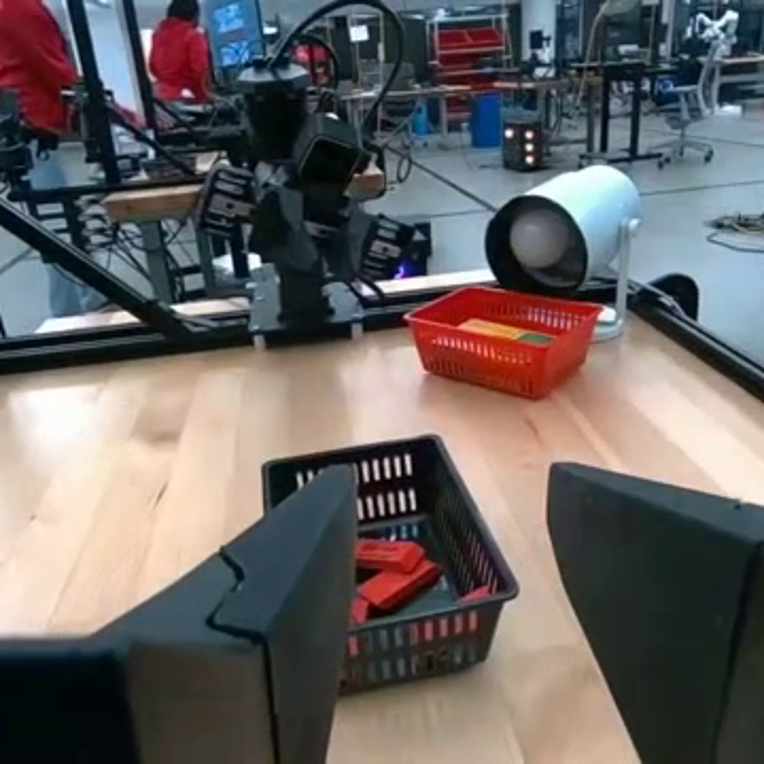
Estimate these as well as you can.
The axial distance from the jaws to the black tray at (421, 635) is 0.15 m.
